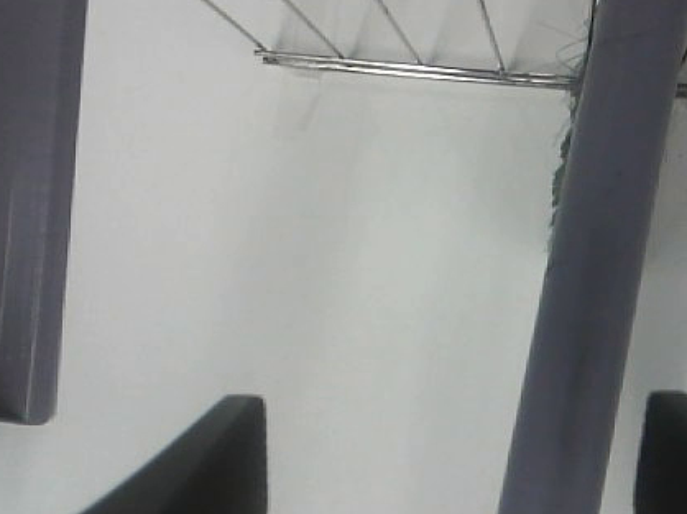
0.24 m forward along the gripper axis — would that still leave it short of the brush?
No.
which way to nudge the arm for the brush, left or right
Right.
